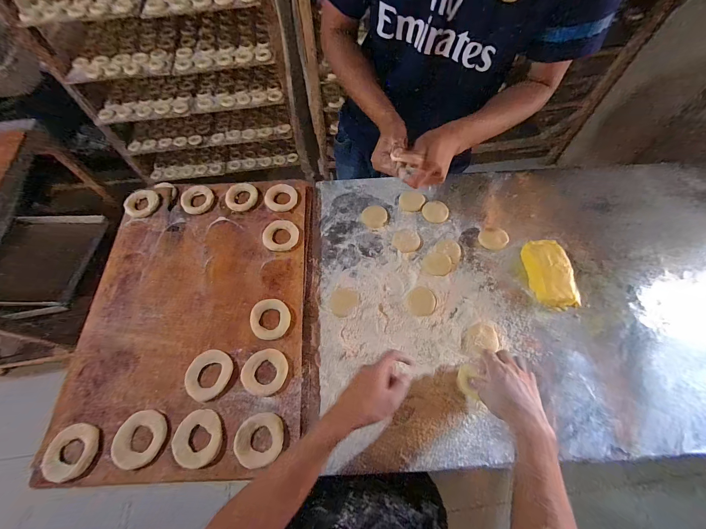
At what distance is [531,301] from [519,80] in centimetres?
45.1

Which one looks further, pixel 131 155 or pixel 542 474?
pixel 131 155

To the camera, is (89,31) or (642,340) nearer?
(642,340)

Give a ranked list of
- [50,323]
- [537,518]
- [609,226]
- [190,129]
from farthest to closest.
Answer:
[190,129]
[50,323]
[609,226]
[537,518]

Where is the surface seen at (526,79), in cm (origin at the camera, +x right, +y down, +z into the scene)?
(35.2, -37.6, 60.9)

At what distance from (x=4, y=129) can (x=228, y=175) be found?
0.863 metres

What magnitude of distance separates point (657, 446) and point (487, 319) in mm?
315

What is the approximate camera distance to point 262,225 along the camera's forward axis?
26.68 inches

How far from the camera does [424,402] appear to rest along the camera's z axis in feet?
1.769

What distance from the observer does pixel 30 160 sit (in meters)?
1.287

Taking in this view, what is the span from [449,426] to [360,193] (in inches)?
21.21

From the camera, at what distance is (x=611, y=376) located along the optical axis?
0.545 meters

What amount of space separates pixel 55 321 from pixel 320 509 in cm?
177.8

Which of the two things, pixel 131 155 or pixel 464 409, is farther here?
pixel 131 155

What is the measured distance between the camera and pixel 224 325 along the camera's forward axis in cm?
58.7

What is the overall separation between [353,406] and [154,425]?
1.161 ft

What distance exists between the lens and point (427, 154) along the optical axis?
51.3cm

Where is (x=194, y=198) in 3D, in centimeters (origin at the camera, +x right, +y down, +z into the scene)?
(-37.9, -15.7, 71.9)

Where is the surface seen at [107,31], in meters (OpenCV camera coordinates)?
(-1.015, -0.964, 1.244)

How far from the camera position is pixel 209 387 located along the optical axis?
0.527m

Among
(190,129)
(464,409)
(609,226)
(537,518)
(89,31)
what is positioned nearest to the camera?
(537,518)

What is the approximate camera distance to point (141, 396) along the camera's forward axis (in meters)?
0.528

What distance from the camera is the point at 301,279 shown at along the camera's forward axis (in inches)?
24.78
